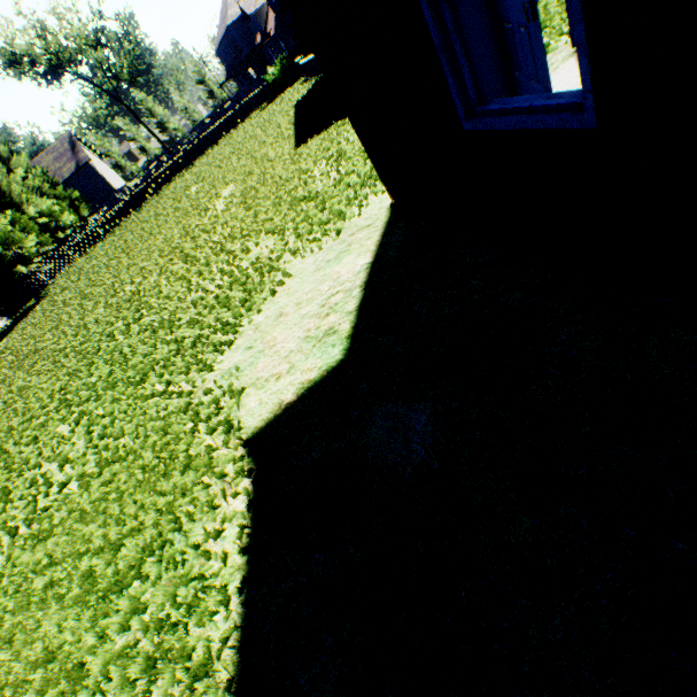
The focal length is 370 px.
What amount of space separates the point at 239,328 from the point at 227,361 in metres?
0.51

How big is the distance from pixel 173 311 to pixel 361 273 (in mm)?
4057

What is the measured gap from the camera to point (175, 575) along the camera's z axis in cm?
262

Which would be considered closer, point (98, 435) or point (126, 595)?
point (126, 595)

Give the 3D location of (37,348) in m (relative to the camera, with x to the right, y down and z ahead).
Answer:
(-9.43, -0.01, 11.22)

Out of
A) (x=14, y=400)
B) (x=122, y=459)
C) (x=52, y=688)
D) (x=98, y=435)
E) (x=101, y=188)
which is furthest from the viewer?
(x=101, y=188)

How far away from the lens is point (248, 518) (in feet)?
8.52

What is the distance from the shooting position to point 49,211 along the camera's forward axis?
2924 centimetres

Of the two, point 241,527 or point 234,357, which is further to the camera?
point 234,357

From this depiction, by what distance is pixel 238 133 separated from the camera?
2136cm

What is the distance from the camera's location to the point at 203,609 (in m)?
2.28

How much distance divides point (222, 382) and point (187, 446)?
2.47ft

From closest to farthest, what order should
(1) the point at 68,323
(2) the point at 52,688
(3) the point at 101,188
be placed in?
1. (2) the point at 52,688
2. (1) the point at 68,323
3. (3) the point at 101,188

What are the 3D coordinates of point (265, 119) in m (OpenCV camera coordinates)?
(-4.33, -11.87, 18.94)

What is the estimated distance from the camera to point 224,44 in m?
53.1

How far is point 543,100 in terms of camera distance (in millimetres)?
2025

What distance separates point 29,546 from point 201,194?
12735mm

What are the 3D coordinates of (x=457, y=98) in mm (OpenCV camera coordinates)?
(726, -1681, 2431)

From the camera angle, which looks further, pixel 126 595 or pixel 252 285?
pixel 252 285

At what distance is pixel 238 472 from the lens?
2869 mm

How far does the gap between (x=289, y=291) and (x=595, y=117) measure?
11.2ft

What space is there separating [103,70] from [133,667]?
68983 mm

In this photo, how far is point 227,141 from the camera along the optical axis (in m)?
21.4
